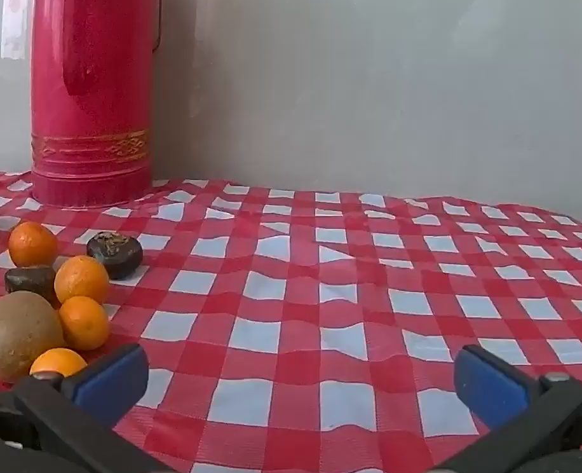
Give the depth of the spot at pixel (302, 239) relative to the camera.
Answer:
~430 mm.
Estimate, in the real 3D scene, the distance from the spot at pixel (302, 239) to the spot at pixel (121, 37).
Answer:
~288 mm.
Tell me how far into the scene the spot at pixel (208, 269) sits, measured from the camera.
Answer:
~382 mm.
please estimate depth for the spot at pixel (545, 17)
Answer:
~538 mm.
